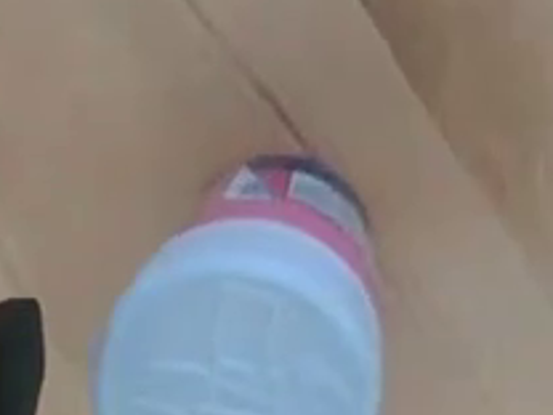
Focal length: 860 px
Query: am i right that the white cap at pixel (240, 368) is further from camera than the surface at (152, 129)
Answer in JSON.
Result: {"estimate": false}
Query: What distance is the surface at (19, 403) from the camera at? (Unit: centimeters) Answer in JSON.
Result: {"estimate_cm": 9.7}
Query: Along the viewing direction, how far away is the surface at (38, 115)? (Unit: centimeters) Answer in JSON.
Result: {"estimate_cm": 18.5}
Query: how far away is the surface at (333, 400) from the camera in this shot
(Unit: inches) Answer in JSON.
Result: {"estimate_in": 4.3}
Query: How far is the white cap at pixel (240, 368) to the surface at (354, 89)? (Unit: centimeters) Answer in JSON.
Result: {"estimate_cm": 8.4}
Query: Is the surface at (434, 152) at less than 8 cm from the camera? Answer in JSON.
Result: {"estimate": false}
